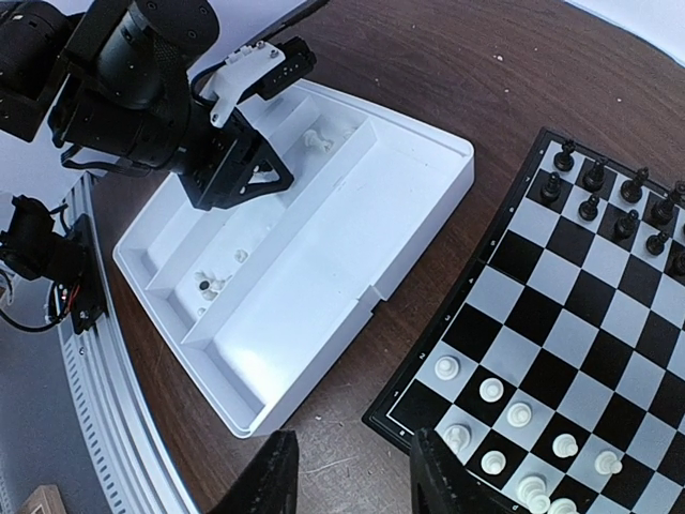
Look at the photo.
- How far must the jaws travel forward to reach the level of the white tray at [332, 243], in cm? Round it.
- approx. 22cm
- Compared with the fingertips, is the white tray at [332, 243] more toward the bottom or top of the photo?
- top
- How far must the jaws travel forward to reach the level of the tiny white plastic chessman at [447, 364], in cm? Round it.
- approx. 12cm
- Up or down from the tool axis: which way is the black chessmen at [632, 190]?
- up
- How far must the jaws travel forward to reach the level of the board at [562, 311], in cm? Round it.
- approx. 12cm
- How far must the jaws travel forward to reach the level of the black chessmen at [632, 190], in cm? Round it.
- approx. 16cm
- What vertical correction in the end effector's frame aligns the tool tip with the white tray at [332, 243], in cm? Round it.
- 3cm down
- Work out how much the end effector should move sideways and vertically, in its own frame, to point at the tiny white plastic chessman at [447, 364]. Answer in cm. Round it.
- 6cm to the right, then 7cm down
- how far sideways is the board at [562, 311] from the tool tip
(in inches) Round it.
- 6in to the right
